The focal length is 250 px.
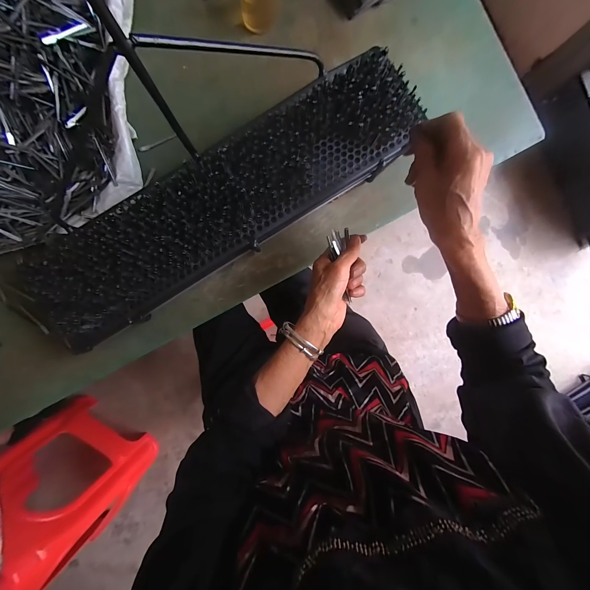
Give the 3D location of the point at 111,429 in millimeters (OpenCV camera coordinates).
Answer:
(-710, 521, 985)

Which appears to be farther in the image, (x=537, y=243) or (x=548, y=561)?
(x=537, y=243)

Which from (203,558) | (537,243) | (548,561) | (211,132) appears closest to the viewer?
(548,561)

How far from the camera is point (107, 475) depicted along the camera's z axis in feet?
2.74

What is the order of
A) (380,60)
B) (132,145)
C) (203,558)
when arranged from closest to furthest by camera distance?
(203,558), (380,60), (132,145)

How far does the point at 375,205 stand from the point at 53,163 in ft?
1.69

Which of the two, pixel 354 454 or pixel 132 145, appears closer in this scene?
pixel 354 454

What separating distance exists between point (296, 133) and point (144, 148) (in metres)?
0.27

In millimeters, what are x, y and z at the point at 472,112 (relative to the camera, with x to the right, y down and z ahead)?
(318, -326, 454)

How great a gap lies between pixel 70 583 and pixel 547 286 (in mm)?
2755

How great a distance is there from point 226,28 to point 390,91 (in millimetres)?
303

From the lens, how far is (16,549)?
606mm

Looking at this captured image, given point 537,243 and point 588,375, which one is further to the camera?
point 537,243

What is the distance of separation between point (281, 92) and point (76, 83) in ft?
1.03

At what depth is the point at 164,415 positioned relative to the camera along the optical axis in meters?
1.05

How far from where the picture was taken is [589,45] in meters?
0.83

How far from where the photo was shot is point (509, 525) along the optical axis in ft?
0.53

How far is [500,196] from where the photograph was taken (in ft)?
3.50

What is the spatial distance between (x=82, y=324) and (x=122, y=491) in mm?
867

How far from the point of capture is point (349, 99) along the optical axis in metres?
0.34

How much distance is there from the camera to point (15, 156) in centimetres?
37.3

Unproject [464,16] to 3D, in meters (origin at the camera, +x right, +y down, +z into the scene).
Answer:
(0.284, -0.467, 0.426)

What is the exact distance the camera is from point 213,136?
45.2 cm
